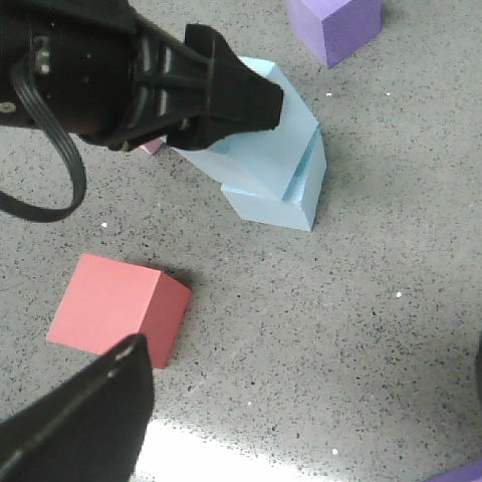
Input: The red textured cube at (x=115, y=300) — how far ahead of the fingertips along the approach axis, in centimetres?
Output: about 19 centimetres
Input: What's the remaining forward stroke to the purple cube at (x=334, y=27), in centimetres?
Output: about 34 centimetres
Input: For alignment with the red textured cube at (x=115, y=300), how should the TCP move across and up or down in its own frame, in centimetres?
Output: left: 13 centimetres, down: 9 centimetres
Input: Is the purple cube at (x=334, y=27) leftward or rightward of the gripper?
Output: right
